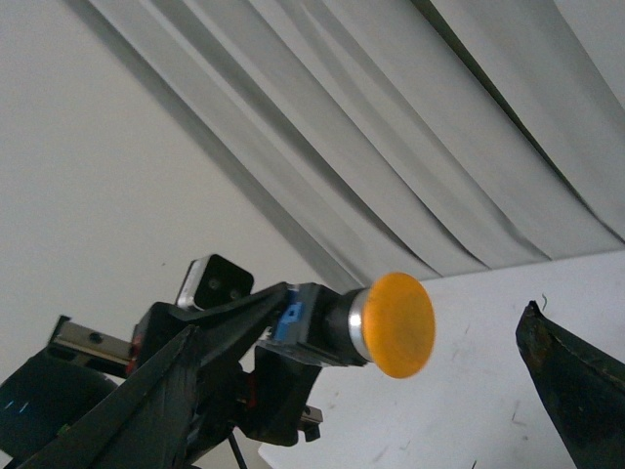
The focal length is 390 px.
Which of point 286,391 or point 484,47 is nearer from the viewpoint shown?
point 286,391

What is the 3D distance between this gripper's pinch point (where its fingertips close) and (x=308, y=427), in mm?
186

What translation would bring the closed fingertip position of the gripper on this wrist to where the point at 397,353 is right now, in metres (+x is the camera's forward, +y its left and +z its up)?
(0.031, -0.021, -0.016)

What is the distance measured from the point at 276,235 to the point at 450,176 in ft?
1.504

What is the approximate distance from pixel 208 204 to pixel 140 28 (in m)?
0.361

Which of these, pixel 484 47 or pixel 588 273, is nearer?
pixel 484 47

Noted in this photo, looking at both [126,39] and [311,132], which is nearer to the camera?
[311,132]

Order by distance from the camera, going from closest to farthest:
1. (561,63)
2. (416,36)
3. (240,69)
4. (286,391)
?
(286,391), (561,63), (416,36), (240,69)

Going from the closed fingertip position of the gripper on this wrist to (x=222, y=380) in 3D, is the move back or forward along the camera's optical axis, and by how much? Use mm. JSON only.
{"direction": "forward", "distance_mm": 76}

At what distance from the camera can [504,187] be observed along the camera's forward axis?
52.3cm

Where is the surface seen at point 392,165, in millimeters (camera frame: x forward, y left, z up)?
(618, -125, 117)

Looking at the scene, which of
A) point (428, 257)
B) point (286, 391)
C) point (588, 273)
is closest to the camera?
point (286, 391)

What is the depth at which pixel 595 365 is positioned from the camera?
7.2 cm

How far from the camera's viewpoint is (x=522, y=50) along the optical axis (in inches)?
14.99

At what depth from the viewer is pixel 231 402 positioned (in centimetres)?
21.6

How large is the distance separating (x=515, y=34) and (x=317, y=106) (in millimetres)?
303

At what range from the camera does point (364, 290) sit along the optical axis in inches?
5.48

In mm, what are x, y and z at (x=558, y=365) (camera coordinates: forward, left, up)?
(80, -51, -26)

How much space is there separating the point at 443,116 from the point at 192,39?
1.469 ft

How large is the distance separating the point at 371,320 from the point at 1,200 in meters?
0.842

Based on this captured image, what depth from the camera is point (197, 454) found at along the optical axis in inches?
8.08

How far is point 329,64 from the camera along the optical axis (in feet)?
1.761

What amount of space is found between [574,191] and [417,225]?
262 millimetres

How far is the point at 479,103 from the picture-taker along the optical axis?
460 mm

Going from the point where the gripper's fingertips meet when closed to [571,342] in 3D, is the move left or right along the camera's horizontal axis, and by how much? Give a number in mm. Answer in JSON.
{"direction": "right", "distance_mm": 45}

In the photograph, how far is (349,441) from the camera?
0.632 metres

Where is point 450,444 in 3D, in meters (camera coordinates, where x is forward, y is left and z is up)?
(0.485, -0.173, -0.258)
